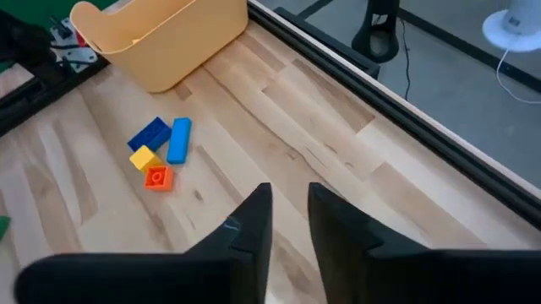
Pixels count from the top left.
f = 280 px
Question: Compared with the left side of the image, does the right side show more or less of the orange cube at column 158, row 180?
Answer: less

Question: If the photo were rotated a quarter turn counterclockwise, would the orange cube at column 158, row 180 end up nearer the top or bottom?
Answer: bottom

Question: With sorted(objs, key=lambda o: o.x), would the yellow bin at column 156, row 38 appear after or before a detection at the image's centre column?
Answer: before

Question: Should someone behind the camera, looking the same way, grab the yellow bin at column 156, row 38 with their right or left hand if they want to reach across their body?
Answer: right

